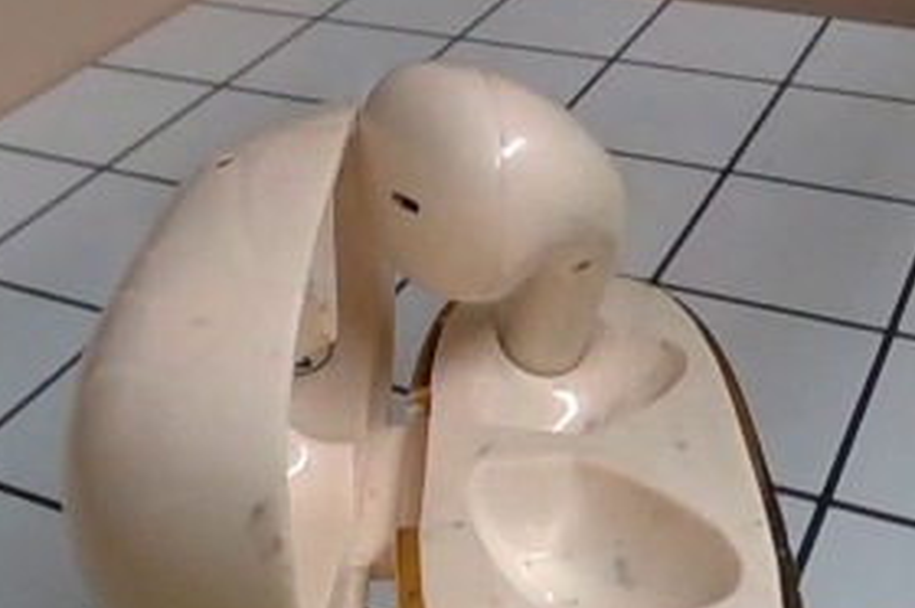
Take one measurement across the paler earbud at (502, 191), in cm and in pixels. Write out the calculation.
Actual size ≈ 1.6 cm
Edge pixels: (428, 286), (566, 112)
Size in pixels = √((566 − 428)² + (286 − 112)²) = 222 px
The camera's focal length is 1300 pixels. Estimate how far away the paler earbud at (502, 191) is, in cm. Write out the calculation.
Depth = focal length × actual size / size in pixels = 1300 × 1.6 / 222 = 9.4 cm
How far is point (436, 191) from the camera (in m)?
0.088
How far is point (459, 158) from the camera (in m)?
0.087
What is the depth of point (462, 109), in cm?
8.8
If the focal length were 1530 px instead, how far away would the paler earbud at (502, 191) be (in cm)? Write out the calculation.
Depth = focal length × actual size / size in pixels = 1530 × 1.6 / 222 = 11.0 cm
